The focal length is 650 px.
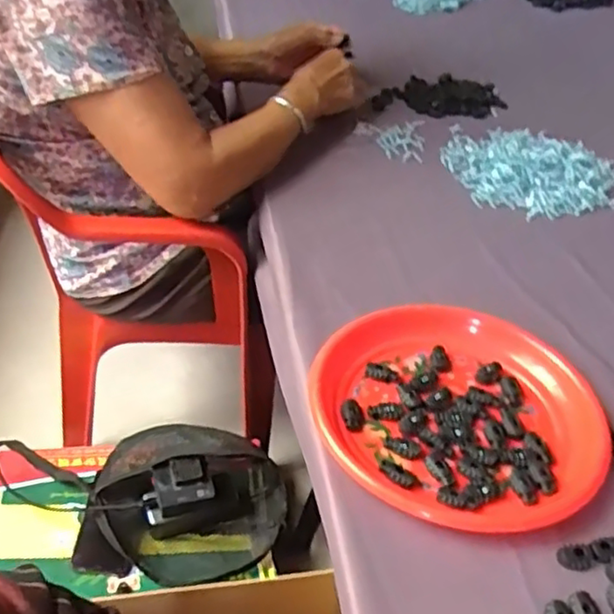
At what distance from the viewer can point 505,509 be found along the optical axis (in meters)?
0.468

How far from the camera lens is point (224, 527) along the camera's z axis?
953 mm

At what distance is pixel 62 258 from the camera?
0.881 meters

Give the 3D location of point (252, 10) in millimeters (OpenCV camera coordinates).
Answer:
(-119, -613, 1429)

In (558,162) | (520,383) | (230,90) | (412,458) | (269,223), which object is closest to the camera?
(412,458)

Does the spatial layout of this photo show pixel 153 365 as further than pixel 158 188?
Yes

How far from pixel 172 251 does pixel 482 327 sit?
1.445ft

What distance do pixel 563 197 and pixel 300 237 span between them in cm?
32.3

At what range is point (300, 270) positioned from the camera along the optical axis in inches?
28.36

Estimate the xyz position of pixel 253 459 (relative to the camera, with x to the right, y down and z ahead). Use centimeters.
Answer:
(-8.4, 24.0, 99.3)

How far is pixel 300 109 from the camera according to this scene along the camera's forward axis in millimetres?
879

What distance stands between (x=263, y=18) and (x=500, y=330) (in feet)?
3.534

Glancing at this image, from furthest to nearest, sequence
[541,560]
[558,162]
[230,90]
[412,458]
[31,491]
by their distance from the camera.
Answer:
[230,90] → [31,491] → [558,162] → [412,458] → [541,560]

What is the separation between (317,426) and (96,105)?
0.453 meters

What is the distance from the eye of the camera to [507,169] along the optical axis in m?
0.851

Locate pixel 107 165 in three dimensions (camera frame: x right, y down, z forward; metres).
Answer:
(-0.250, -0.174, 0.814)

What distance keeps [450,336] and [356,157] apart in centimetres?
38.7

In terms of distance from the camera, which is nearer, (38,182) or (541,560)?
(541,560)

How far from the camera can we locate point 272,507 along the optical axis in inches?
37.64

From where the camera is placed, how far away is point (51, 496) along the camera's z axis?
95.1 centimetres

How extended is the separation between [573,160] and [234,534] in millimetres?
680

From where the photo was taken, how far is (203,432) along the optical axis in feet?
3.254

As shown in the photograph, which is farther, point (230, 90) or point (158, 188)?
point (230, 90)
